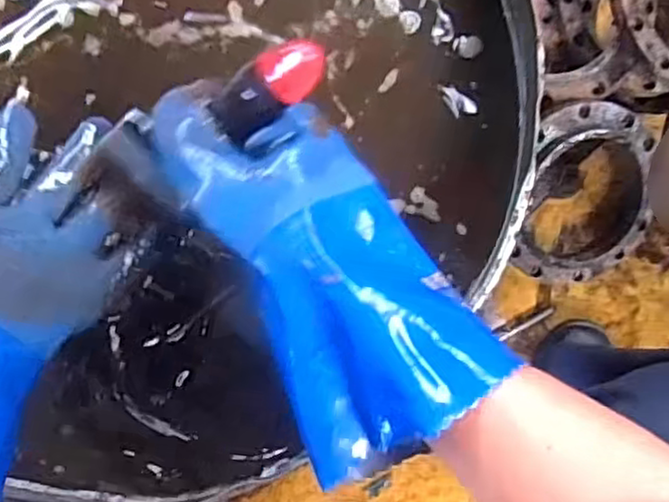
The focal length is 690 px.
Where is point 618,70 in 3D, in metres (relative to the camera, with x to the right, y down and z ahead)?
(0.298, -0.188, 0.722)

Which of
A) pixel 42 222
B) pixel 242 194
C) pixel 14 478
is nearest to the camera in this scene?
pixel 242 194

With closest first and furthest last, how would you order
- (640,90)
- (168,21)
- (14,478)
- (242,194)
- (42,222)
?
(242,194) → (42,222) → (14,478) → (168,21) → (640,90)

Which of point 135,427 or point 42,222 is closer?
point 42,222

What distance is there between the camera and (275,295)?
12.88 inches

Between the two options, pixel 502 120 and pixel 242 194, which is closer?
pixel 242 194

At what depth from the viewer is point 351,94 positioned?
0.513m

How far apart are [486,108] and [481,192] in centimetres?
5.9

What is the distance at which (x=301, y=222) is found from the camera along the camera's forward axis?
0.320 m

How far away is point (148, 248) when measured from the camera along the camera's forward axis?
1.477 feet

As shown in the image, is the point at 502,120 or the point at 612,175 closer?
the point at 502,120

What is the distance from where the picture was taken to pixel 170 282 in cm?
49.8

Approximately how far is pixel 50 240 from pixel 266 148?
0.161m

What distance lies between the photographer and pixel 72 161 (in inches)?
18.01

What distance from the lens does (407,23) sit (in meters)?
0.509

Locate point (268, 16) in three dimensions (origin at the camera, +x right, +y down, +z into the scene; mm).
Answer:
(-46, -168, 531)

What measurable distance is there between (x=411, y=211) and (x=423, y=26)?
0.134 meters

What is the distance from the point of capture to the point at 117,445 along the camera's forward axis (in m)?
0.485

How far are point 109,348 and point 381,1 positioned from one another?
311 millimetres

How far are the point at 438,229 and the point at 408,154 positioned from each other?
59mm

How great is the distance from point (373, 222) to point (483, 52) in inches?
8.86

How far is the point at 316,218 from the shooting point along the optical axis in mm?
323

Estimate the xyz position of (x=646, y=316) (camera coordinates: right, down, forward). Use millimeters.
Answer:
(367, 76, 779)
